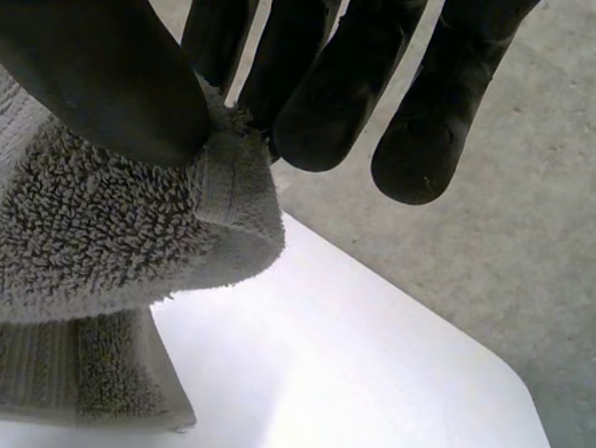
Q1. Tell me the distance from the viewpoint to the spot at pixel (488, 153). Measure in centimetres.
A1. about 61.2cm

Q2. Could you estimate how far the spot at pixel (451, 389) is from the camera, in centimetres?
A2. about 51.7cm

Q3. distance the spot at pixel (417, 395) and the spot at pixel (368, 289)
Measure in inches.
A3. about 6.3in

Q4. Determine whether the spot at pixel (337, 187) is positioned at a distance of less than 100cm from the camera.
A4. yes

